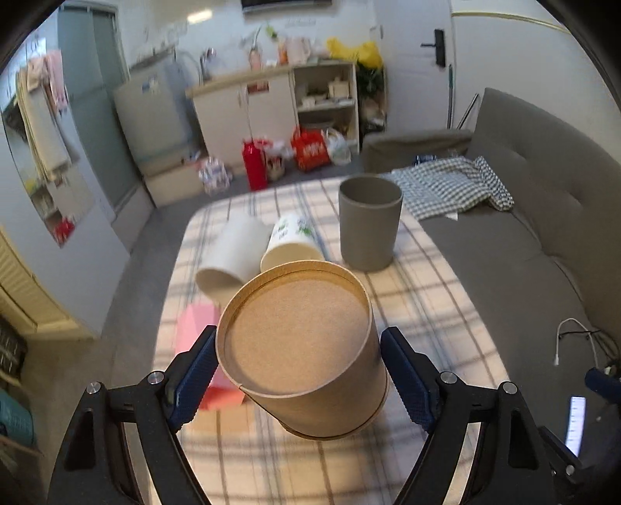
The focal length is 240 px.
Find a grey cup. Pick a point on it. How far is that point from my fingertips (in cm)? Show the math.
Where the fingertips would meet: at (301, 327), depth ≈ 13.1 cm
Grey cup: at (359, 230), depth ≈ 24.5 cm
Forward = object depth - fingertip depth = 24.5 - 13.1 = 11.4 cm
Right of the fingertips ≈ 6.0 cm
Down from the fingertips ≈ -7.2 cm
Total distance = √(forward² + right² + down²) = √(11.4² + 6.0² + (-7.2)²) = 14.8 cm
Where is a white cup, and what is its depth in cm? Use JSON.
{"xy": [294, 239], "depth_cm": 24.8}
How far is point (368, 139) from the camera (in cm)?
83.8
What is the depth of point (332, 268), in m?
0.117
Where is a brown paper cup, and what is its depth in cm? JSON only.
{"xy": [298, 342], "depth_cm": 9.9}
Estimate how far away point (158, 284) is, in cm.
105.6
